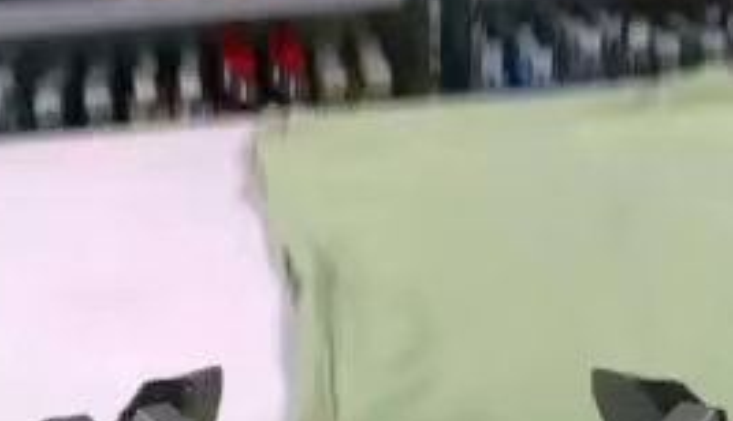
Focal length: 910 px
Pixel x=485, y=345 has a depth from the camera of four hundred thirty-one millimetres.
Straight-line distance, pixel x=452, y=211 to pixel x=343, y=241: seventy-two millimetres.
Depth-wise, of pixel x=463, y=397 and pixel x=263, y=285, the nearer is pixel x=463, y=397.
The 3D distance between pixel x=211, y=354 and pixel x=263, y=285 comes to sixty millimetres.
